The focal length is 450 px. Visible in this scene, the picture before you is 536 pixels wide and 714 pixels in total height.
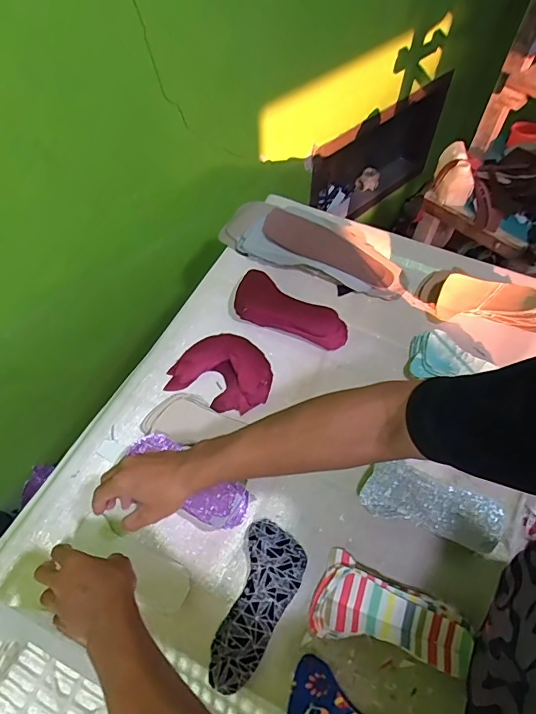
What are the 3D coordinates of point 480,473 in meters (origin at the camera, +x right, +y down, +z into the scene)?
(0.164, 0.090, 0.345)

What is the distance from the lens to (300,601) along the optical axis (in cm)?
54.6

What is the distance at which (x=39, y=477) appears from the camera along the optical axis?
124.4cm

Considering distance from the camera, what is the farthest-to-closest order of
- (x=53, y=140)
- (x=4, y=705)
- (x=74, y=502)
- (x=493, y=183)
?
(x=493, y=183) > (x=53, y=140) > (x=74, y=502) > (x=4, y=705)

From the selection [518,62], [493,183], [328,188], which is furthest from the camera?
[328,188]

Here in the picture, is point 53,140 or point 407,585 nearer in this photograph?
point 407,585

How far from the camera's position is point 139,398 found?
2.300 ft

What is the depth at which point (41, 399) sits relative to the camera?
1.097 m

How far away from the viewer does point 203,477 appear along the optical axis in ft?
1.518

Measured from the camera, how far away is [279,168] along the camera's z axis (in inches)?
45.02

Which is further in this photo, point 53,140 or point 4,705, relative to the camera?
point 53,140

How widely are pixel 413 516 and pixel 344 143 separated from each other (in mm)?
1049

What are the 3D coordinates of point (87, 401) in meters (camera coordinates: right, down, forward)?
(-0.480, 0.118, 1.193)

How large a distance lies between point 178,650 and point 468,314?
648 mm

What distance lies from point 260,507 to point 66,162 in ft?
2.100

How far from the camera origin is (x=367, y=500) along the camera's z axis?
1.891 feet

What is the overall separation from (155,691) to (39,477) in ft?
3.529

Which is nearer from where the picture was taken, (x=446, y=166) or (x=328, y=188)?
(x=446, y=166)

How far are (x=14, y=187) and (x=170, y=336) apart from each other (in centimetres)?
36.4

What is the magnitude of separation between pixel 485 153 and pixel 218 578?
120.7cm

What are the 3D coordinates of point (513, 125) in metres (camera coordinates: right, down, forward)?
(0.604, -0.571, 1.106)

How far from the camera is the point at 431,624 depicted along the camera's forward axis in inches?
20.21

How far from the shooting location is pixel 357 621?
51.9 cm
